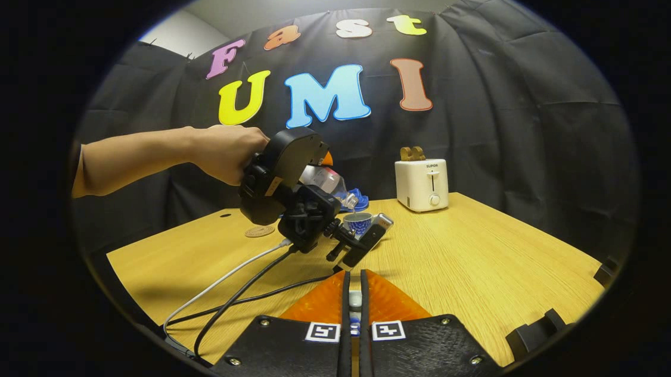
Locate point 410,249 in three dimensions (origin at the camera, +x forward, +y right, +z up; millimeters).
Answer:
(304, 133, -124)

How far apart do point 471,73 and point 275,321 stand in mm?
1038

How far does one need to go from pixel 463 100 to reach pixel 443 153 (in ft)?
0.974

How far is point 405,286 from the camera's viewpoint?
0.202 meters

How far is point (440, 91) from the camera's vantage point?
639 mm

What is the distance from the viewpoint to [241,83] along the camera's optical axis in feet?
2.419

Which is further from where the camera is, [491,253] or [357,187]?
[357,187]

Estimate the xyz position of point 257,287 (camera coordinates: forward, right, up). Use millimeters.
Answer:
(228, -119, -163)

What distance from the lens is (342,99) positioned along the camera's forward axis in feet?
2.274

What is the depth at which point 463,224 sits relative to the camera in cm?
35.5

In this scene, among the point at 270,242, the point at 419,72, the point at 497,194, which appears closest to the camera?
the point at 270,242

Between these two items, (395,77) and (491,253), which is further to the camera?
(395,77)

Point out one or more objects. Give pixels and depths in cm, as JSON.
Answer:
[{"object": "toaster", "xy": [422, 184], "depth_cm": 48.6}]

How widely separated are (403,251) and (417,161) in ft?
1.056

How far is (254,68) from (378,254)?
1.057m

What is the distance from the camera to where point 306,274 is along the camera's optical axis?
0.888ft

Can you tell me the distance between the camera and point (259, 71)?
0.727m

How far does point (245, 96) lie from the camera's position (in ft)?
2.408
